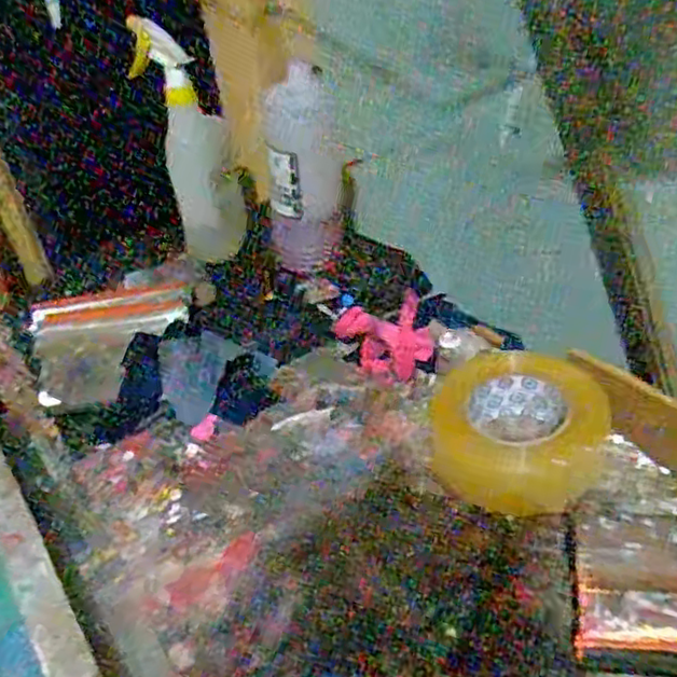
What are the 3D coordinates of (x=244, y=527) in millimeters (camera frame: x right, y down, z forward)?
(-75, 151, 570)

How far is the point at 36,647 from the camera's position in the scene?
466 millimetres

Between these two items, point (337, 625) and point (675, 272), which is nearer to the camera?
point (337, 625)

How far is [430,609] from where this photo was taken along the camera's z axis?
50.7 centimetres

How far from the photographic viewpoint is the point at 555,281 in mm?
1003

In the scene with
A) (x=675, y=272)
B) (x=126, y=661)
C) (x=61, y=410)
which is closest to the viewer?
(x=126, y=661)

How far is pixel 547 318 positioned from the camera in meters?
1.03

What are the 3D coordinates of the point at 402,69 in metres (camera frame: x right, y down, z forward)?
(0.088, -0.370, 0.982)

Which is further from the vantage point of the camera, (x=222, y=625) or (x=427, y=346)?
(x=427, y=346)

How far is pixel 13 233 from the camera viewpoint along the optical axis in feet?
2.71

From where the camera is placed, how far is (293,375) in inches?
27.09

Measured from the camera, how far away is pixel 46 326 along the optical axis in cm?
70.3

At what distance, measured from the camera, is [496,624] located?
492 mm

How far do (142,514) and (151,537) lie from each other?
0.03m

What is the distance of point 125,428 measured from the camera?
653mm

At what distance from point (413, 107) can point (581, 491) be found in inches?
25.41

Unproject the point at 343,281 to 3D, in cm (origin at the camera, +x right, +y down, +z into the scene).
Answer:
(0.5, -6.4, 80.7)

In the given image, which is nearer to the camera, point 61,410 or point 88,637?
point 88,637

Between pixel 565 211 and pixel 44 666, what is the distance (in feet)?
2.62

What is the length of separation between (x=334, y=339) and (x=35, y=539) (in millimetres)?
337

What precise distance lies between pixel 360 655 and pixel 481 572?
107 millimetres

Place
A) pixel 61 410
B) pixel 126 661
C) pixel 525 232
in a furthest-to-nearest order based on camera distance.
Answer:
pixel 525 232
pixel 61 410
pixel 126 661

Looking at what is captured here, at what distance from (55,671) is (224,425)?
0.823 ft
